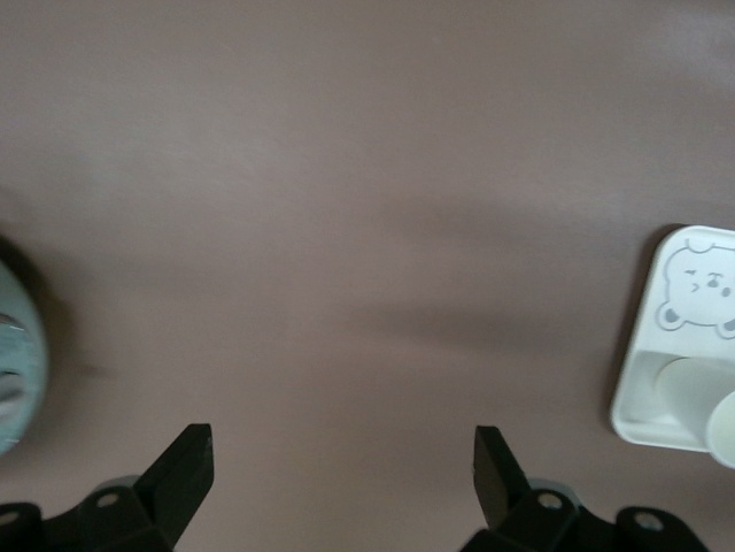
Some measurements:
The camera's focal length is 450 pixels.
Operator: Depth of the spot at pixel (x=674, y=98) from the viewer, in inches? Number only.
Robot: 15.5
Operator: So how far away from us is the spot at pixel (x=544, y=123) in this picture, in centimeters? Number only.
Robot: 39.4
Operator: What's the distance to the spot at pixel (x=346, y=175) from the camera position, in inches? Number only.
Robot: 15.6
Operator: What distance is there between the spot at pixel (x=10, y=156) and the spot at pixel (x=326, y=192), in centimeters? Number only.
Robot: 27.5
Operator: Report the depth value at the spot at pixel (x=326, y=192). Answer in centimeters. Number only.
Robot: 39.9
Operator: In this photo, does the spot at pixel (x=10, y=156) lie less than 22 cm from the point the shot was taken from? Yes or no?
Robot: No.
